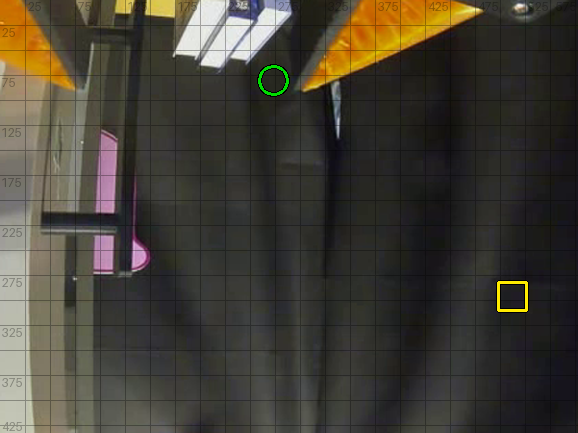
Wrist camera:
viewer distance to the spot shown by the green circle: 87.3 centimetres
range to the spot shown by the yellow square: 47.2 centimetres
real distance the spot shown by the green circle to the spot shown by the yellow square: 64.8 centimetres
